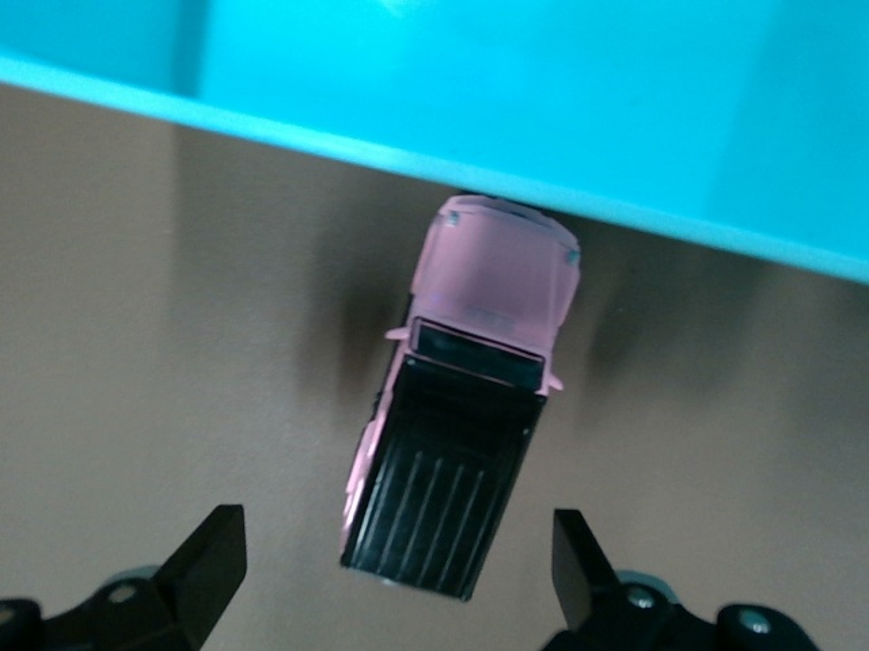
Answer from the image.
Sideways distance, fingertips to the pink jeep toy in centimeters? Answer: 1.9 cm to the right
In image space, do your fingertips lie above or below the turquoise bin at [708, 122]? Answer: below
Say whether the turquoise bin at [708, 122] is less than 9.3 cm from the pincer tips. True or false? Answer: false
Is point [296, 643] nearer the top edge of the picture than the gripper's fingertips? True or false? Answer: false
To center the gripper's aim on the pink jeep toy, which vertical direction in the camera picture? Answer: up
